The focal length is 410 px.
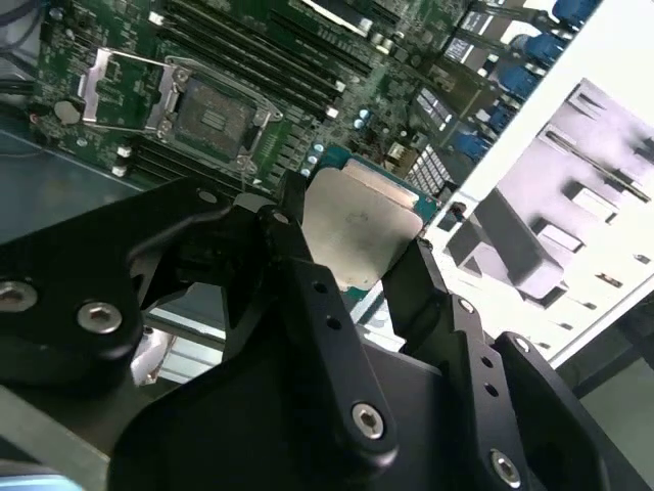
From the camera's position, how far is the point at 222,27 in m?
0.312

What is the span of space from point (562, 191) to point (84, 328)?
0.449m

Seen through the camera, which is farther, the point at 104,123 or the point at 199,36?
the point at 104,123

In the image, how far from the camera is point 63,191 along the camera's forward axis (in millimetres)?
329

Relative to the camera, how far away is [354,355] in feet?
0.238

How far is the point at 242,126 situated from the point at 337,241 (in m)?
0.248

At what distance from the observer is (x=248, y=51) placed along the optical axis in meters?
0.322

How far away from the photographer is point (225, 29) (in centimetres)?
31.2

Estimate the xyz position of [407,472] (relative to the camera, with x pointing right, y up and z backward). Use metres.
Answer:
(0.013, -0.037, -0.065)

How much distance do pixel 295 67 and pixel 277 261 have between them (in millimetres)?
280

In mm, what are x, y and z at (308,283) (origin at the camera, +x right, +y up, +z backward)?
(-4, -8, -84)

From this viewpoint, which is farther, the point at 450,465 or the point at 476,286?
the point at 476,286

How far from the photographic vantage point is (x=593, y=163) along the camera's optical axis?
1.263 feet

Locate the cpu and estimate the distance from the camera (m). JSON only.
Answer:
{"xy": [358, 230], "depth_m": 0.141}

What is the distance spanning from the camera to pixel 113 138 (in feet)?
1.183

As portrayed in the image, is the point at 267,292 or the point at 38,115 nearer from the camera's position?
the point at 267,292

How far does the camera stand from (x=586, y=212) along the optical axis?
416 millimetres

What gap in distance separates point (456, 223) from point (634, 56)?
0.257 metres
